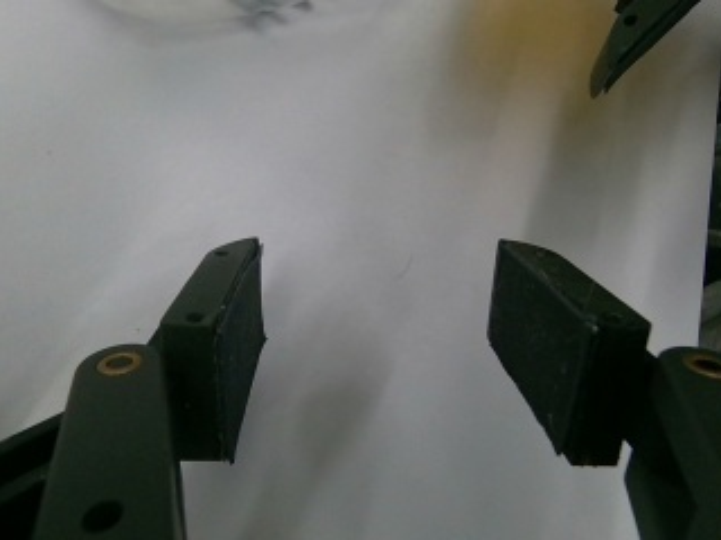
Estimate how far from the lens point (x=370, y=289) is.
13.4 cm

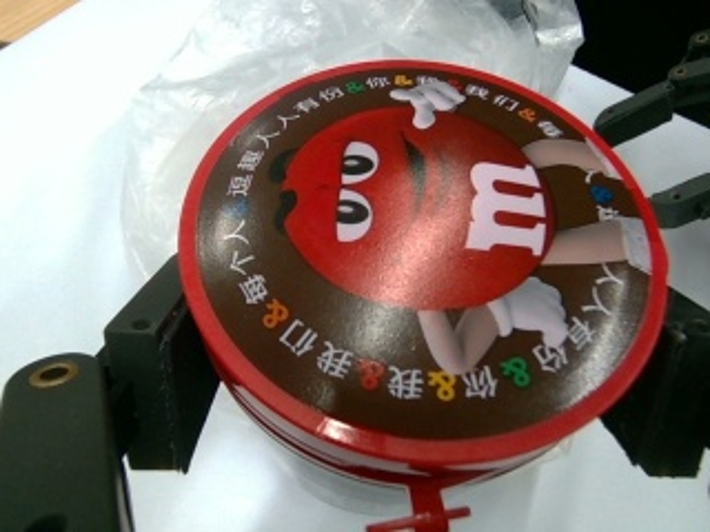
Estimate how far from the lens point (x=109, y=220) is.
24.7 cm

